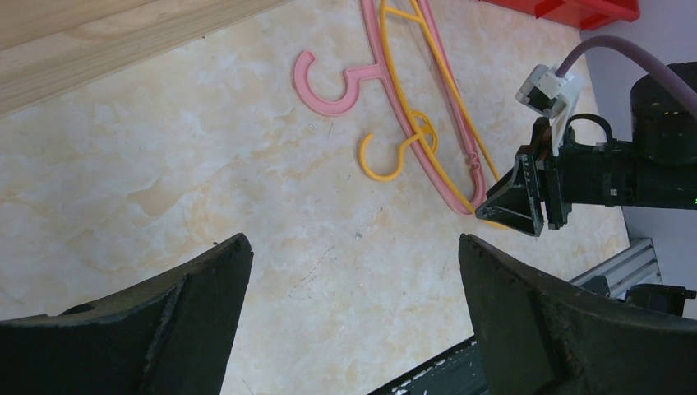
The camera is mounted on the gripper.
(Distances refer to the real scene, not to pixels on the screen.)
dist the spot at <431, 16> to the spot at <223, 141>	0.340 m.
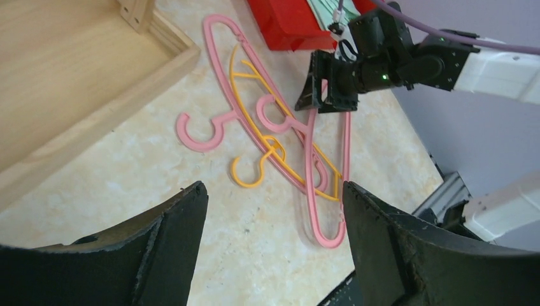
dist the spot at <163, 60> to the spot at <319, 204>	0.382 m.
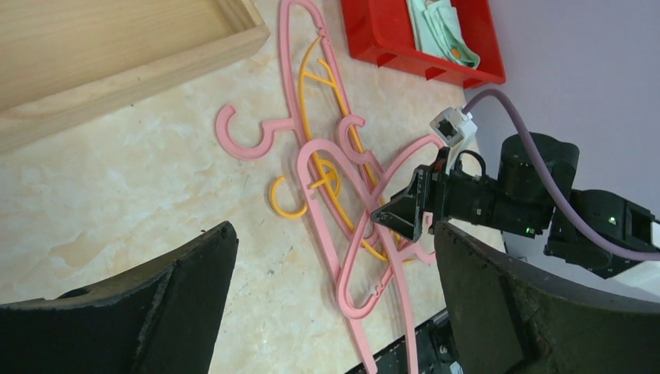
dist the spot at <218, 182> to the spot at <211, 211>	0.036 m.
